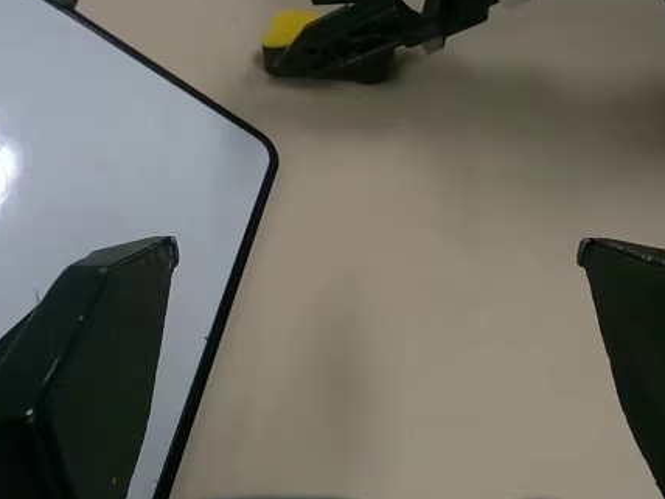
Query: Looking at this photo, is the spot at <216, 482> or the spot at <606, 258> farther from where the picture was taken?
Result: the spot at <216, 482>
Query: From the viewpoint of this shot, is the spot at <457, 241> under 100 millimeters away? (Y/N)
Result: N
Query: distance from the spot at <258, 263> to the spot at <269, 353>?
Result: 41 millimeters
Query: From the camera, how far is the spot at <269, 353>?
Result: 225 millimeters
